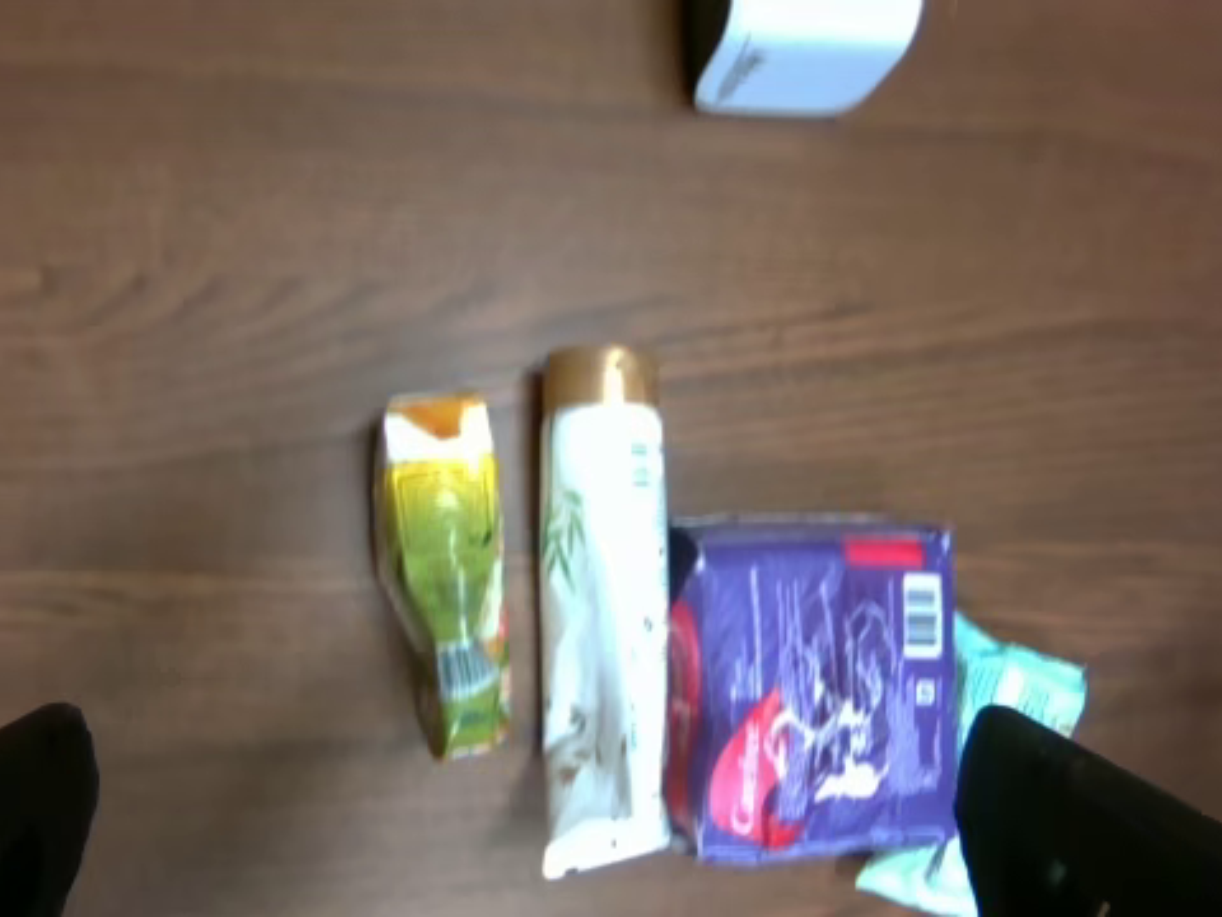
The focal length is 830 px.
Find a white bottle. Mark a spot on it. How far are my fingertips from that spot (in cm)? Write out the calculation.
Where the fingertips would meet: pixel (503, 754), depth ≈ 9.5 cm
White bottle: pixel (602, 551), depth ≈ 31.8 cm
Forward = object depth − fingertip depth = 31.8 − 9.5 = 22.3 cm
Right of the fingertips ≈ 3.6 cm
Down from the fingertips ≈ 0.1 cm
Distance = √(forward² + right² + down²) = √(22.3² + 3.6² + 0.1²) = 22.6 cm
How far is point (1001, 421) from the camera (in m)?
0.415
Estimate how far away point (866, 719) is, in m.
0.321
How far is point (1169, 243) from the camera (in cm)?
44.6
